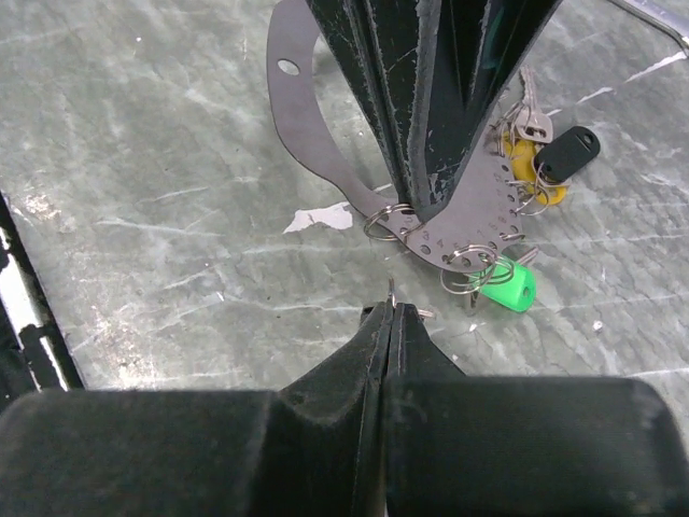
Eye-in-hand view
If the fingers spread to 1 centimeter, is the black key narrow enough for them? (Y/N) N
Right or left? Which way must the black key be moved for it to appear horizontally centred in the photo? left
